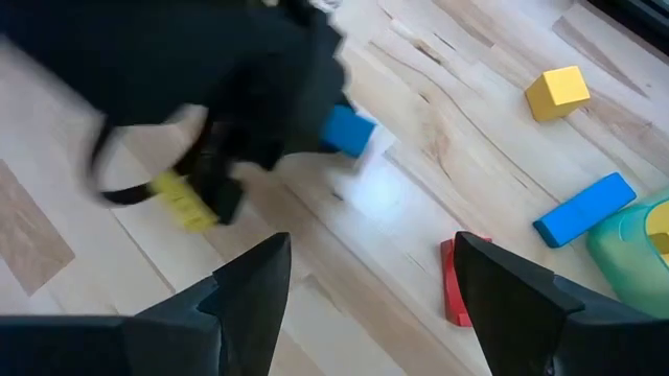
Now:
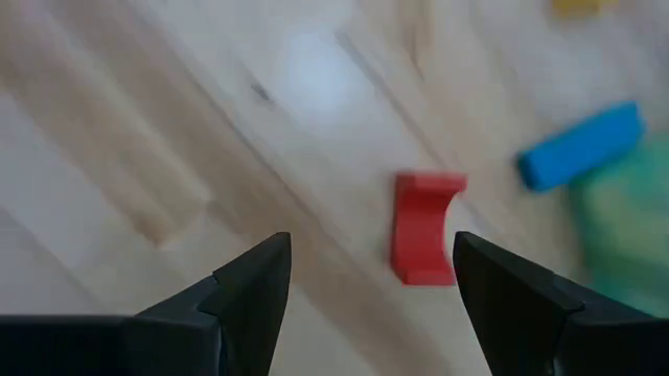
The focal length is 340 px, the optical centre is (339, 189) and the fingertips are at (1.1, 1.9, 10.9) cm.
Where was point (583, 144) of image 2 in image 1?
[584, 206]
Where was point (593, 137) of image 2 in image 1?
[591, 200]
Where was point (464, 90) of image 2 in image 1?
[480, 179]
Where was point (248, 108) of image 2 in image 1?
[329, 207]
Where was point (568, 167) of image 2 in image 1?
[576, 225]
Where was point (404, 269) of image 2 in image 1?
[455, 315]
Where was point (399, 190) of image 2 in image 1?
[443, 255]
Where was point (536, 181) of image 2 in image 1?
[551, 239]
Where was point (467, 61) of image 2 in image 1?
[479, 159]
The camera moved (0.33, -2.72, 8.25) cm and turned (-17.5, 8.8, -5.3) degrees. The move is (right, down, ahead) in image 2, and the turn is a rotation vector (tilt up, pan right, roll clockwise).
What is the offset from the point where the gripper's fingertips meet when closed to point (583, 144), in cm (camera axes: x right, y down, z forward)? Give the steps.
Same point in image 1: (584, 206)
Lens distortion: small
Without the rotation = (584, 206) rotated by (17.5, -8.8, 5.3) degrees = (518, 123)
Disparity in x = 518 − 583 = -65 px
Pixels from centre = 518 − 339 = 179 px
Depth = (focal length × move right − pixels from centre × move ahead) ÷ disparity = (340 × 0.33 − 179 × 8.25) ÷ (-65) = (112.2 − 1476.75) ÷ (-65) = -1364.55 ÷ (-65) = 21.0 cm
Right of the camera ≈ 15.3 cm
Down from the camera ≈ -2.8 cm
Offset = (right, down, depth) − fingertips = (15.3, -2.8, 21.0) − (1.1, 1.9, 10.9) = (14.2, -4.7, 10.1) cm
Between the fingers? no
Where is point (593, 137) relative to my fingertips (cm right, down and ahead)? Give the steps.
Same point in image 1: (591, 200)
Lens distortion: small
Without the rotation = (591, 200) rotated by (17.5, -8.8, 5.3) degrees = (526, 118)
Disparity in x = 526 − 593 = -67 px
Pixels from centre = 526 − 339 = 187 px
Depth = (focal length × move right − pixels from centre × move ahead) ÷ disparity = (340 × 0.33 − 187 × 8.25) ÷ (-67) = (112.2 − 1542.75) ÷ (-67) = -1430.55 ÷ (-67) = 21.4 cm
Right of the camera ≈ 16.3 cm
Down from the camera ≈ -3.3 cm
Offset = (right, down, depth) − fingertips = (16.3, -3.3, 21.4) − (1.1, 1.9, 10.9) = (15.2, -5.2, 10.5) cm
Between the fingers? no
